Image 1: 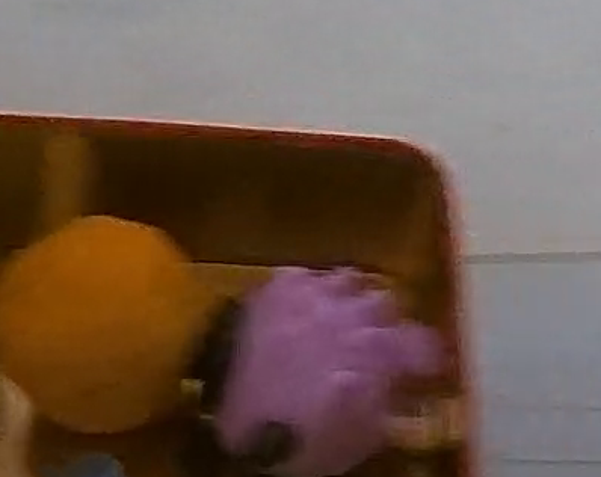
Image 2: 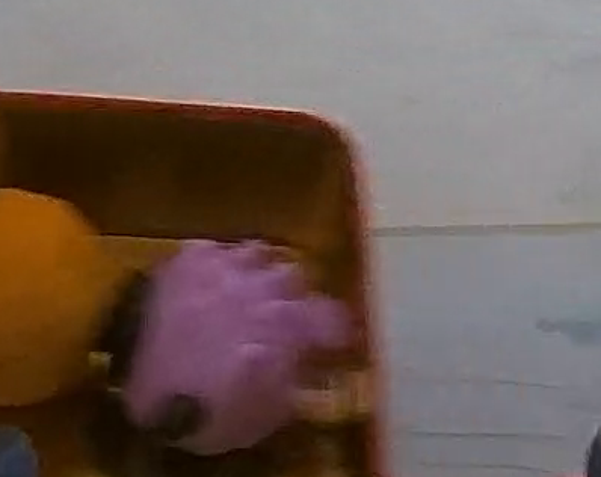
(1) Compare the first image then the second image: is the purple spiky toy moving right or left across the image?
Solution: left
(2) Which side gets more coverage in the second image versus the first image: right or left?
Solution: right
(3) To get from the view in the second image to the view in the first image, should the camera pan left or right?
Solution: left
